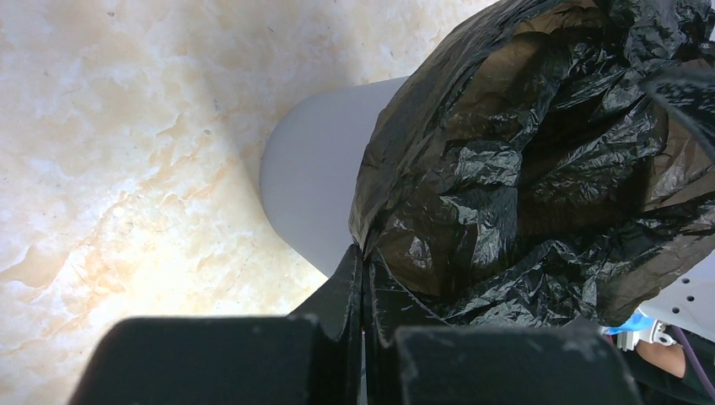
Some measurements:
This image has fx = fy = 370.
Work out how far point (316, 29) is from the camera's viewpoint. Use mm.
Somewhere near 378 millimeters.
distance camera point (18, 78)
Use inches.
Around 9.8 inches.
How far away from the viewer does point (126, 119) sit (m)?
It's 0.292 meters away.
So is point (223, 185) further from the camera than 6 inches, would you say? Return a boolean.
true
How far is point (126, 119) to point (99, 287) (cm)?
Around 14.3 centimeters.
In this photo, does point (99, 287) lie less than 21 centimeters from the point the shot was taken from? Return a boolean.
false
